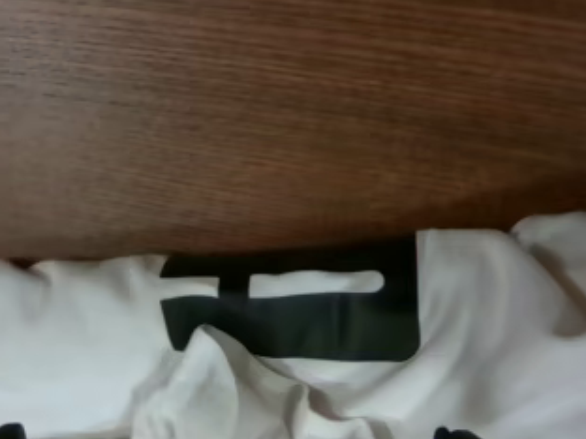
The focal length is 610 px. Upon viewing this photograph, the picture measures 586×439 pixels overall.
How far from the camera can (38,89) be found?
21.6 cm

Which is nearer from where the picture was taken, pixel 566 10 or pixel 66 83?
pixel 566 10

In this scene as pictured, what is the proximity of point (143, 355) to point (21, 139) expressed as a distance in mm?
93

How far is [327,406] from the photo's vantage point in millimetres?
204

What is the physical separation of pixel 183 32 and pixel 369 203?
8.5 centimetres

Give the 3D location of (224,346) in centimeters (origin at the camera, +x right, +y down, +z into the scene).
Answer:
(-2.3, 4.3, 20.3)

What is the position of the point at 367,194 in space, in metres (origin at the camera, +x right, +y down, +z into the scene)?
(0.024, -0.008, 0.206)

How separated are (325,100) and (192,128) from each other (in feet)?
0.154

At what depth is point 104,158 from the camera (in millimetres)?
218

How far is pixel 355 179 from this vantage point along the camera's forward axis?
0.205m

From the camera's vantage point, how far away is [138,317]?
21.7 cm

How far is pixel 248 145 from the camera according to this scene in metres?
0.209

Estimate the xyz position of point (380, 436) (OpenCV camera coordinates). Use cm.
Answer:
(2.8, 7.2, 20.2)

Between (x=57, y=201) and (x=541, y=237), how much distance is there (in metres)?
0.169

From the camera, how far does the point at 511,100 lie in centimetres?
19.3

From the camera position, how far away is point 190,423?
21.2 cm

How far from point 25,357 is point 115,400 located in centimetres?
4.0

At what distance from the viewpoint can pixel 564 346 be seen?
0.610ft

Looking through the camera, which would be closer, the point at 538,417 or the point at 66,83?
the point at 538,417

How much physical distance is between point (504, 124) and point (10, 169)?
0.176m
